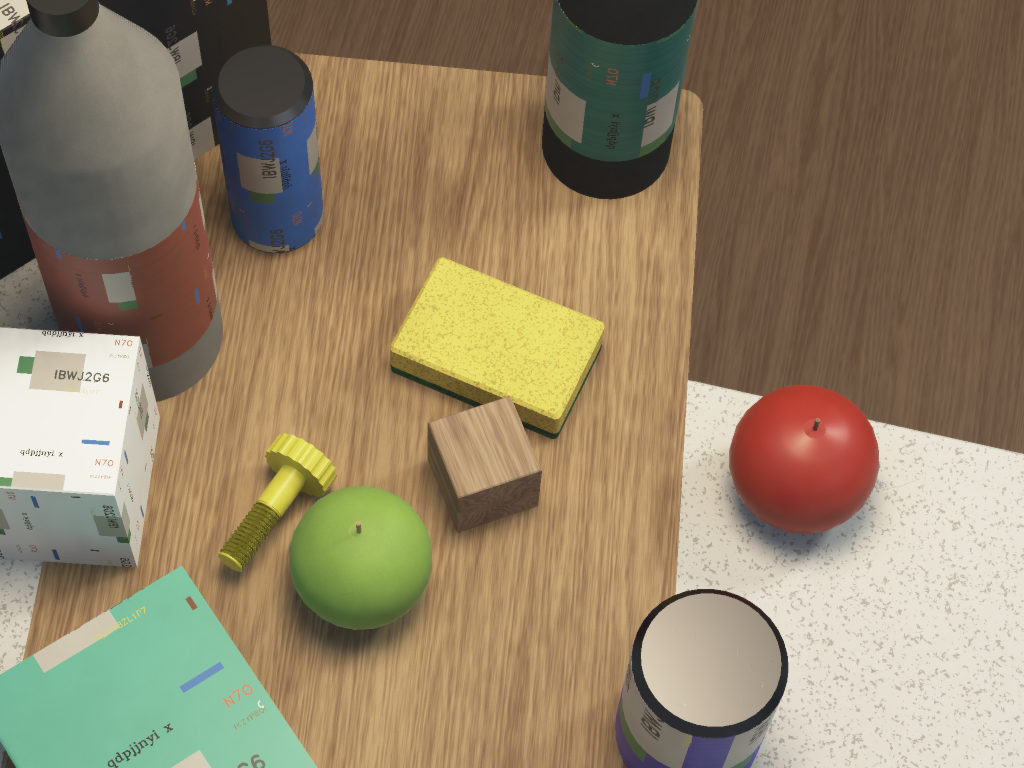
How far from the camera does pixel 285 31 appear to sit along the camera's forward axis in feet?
7.021

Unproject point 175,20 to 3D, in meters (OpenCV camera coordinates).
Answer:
(-0.178, -0.192, 1.138)

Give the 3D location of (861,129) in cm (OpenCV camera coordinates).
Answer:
(34.3, -25.0, 211.0)

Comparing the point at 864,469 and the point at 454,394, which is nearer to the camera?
the point at 864,469

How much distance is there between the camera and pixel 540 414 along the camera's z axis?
1.159 meters

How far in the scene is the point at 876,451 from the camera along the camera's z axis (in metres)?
1.124

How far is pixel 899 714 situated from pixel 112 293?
0.456 meters

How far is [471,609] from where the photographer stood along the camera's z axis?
1132 mm

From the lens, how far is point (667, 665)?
1005 mm

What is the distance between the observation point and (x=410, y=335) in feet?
3.854

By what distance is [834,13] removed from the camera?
2.174 metres

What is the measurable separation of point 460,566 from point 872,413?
901 millimetres

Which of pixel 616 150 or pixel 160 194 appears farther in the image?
pixel 616 150

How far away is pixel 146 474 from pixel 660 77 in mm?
347

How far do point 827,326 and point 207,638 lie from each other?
103.3cm

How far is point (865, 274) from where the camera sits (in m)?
2.034

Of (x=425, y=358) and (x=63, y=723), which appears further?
(x=425, y=358)

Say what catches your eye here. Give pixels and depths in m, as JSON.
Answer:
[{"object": "bolt", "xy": [279, 495], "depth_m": 1.129}, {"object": "bottle", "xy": [111, 186], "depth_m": 0.989}]
